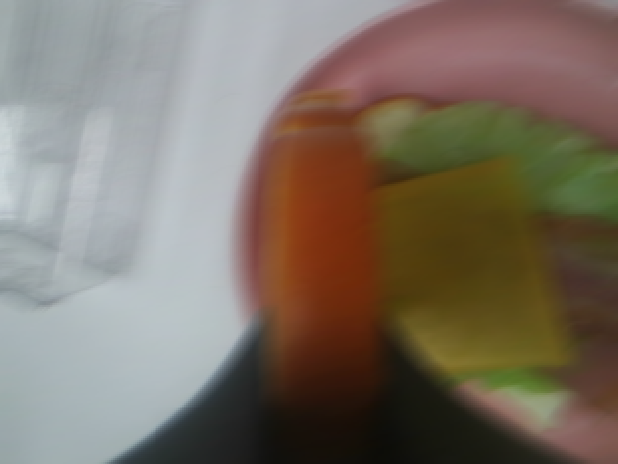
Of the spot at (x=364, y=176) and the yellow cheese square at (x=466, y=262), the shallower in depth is the spot at (x=364, y=176).
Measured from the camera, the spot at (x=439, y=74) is 219 millimetres away.
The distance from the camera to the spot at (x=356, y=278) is 75 millimetres.
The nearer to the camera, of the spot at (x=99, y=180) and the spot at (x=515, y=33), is the spot at (x=515, y=33).
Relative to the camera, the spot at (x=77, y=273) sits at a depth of 284 millimetres.
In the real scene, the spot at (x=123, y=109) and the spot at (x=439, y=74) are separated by 175 millimetres, point to point.
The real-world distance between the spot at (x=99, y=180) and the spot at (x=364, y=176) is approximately 248 millimetres.
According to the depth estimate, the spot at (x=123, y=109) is 278 millimetres from the camera.
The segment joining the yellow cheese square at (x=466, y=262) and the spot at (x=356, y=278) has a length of 121 millimetres.
